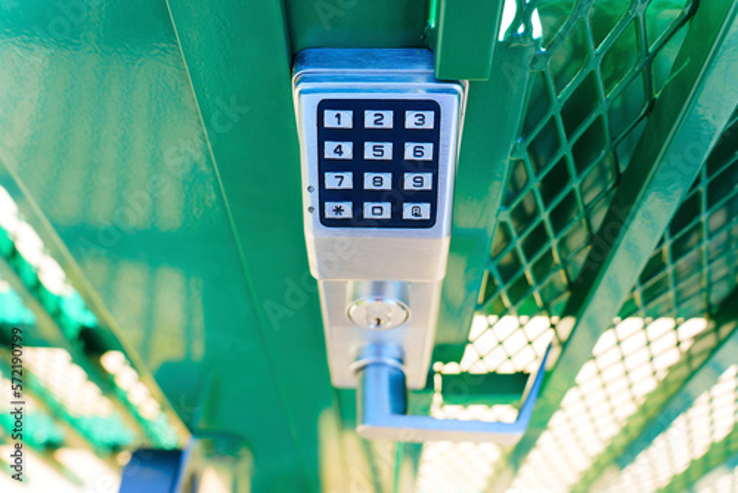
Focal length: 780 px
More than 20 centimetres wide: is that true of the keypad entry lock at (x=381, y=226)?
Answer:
no
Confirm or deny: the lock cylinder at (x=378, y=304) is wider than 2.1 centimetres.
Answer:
yes
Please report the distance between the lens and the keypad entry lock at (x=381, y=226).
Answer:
42.1 centimetres
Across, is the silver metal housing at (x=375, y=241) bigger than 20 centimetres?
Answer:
no
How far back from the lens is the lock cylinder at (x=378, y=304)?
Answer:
48.6 centimetres
